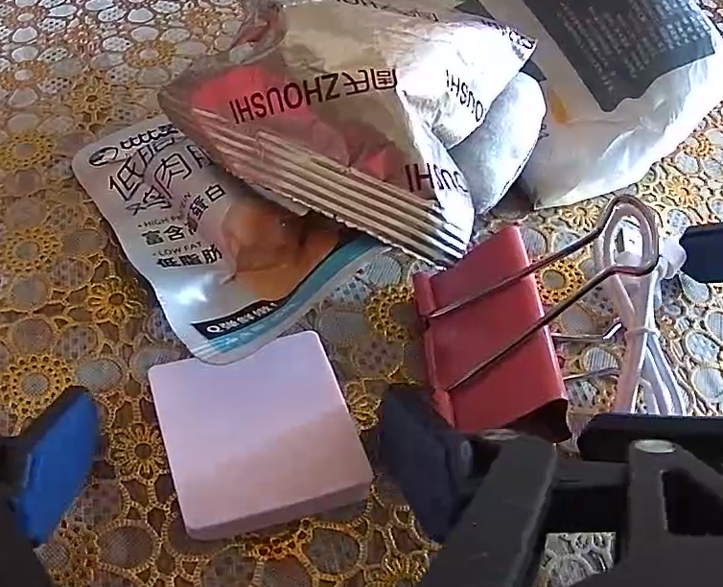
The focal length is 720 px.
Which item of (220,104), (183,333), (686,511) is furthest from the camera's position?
(220,104)

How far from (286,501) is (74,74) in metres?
0.181

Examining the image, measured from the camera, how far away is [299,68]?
167 mm

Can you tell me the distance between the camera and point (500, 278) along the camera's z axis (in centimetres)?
17.4

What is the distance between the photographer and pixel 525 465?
101 mm

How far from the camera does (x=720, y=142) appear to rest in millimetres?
264

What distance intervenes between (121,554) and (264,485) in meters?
0.035

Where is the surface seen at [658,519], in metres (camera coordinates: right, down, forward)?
(0.037, 0.028, 0.080)

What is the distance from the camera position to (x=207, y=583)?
0.143m

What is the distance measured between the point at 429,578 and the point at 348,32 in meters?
0.137

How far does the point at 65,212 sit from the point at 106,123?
0.043 meters

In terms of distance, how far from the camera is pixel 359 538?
6.06 inches

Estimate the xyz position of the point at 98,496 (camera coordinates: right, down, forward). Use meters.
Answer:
(-0.058, 0.047, 0.150)

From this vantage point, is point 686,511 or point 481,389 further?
point 481,389

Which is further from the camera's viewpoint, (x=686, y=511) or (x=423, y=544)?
(x=423, y=544)

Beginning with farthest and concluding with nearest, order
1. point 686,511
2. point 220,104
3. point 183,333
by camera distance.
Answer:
point 220,104, point 183,333, point 686,511

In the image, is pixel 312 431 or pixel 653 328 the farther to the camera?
pixel 653 328

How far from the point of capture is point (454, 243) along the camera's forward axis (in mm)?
163

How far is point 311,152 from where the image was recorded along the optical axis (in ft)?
0.552

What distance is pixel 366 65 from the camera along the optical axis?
0.165 m

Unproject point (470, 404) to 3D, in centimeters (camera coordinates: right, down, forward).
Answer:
(2.6, 2.6, 16.7)

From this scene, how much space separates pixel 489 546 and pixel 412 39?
0.135 metres
